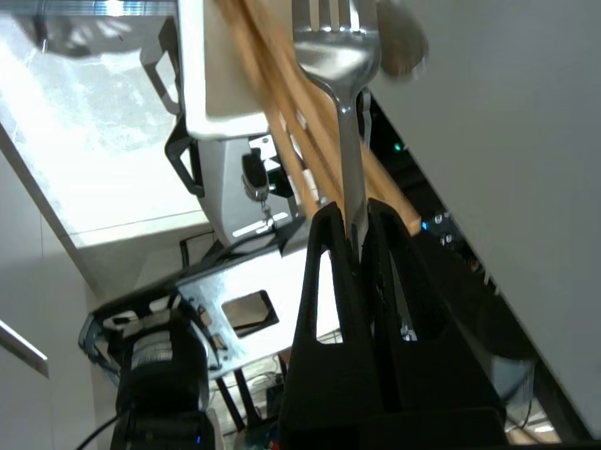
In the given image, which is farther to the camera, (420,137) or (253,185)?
(253,185)

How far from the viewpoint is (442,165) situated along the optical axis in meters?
0.214

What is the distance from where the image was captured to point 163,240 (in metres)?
1.162

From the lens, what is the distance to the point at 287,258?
44.3 centimetres

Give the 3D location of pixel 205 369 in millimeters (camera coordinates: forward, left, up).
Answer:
(421, 97, -148)

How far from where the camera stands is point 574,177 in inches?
5.98

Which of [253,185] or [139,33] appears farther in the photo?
[139,33]

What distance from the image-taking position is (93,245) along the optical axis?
111.3 cm

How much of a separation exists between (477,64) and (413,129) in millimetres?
52

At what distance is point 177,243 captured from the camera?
117.9cm

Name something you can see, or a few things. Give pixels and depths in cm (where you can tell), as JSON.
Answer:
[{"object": "fork", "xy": [337, 62]}, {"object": "caddy", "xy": [206, 81], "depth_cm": 19.6}]

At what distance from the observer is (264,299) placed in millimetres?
464

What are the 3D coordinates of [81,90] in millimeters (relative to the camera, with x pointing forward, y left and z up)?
(834, 431, 265)

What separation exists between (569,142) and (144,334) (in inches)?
16.18

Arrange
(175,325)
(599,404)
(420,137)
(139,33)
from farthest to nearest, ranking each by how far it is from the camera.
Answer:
(139,33) > (175,325) > (420,137) > (599,404)

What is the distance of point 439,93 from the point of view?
210 millimetres

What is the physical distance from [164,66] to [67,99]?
0.654 ft

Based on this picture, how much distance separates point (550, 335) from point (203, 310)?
1.190 feet
